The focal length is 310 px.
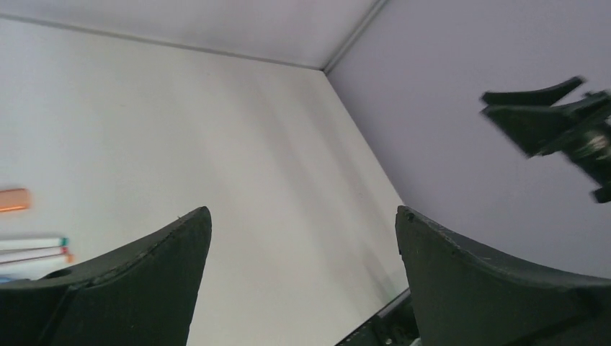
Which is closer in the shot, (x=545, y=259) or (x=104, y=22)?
(x=104, y=22)

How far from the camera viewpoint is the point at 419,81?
34.54 inches

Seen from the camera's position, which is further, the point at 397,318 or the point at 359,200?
the point at 359,200

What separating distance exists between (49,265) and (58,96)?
271 mm

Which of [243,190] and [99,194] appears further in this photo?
[243,190]

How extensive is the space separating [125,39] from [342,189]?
583 mm

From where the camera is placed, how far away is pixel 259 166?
650 mm

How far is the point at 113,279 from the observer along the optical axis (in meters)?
0.073

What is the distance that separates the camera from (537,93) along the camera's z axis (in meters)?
0.434

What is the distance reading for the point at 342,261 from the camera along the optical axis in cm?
64.5

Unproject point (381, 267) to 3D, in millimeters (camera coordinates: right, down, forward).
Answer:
(169, 211, 701)

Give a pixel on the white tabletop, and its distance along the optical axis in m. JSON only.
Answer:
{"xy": [217, 130], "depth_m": 0.633}

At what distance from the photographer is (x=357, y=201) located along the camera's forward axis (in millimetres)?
775

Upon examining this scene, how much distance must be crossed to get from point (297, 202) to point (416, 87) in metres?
0.508

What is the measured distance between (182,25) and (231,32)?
12.4cm

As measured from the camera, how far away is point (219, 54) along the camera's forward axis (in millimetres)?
774

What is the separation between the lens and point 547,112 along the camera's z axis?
0.364 meters

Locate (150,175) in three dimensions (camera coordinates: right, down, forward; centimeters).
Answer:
(-25.4, 0.2, 50.2)
